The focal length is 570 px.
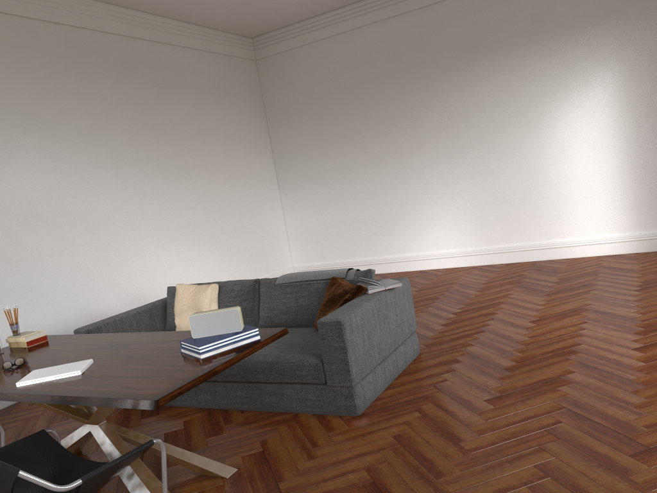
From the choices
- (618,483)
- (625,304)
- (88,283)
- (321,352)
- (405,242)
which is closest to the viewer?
(618,483)

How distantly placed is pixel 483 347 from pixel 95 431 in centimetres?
291

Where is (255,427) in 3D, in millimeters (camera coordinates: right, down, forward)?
(-481, 1115, 3758)

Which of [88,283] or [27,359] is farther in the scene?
[88,283]

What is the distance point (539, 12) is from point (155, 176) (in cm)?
524

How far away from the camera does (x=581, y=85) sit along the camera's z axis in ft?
23.3

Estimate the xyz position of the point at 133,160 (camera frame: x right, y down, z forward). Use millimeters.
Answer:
(-2329, -1181, 6805)

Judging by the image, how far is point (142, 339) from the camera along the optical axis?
11.5ft

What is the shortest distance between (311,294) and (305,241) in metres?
4.78

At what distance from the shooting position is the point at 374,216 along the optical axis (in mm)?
8752

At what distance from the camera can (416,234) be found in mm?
8494

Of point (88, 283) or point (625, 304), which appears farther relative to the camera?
point (88, 283)

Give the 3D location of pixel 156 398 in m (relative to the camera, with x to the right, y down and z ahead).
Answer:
(-0.70, 0.57, 2.33)

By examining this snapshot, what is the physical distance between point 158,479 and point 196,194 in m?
4.99

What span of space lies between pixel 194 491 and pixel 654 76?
6772 millimetres

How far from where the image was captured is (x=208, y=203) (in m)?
7.90

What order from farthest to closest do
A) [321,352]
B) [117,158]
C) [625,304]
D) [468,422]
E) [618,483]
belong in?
[117,158] > [625,304] > [321,352] > [468,422] > [618,483]

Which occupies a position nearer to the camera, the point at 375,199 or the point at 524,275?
the point at 524,275

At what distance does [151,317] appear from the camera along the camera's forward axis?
539 cm

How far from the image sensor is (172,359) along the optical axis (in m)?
2.90

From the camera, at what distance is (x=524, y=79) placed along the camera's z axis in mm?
7384

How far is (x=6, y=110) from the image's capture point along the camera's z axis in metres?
5.48

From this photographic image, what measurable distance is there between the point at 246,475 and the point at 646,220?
611 cm
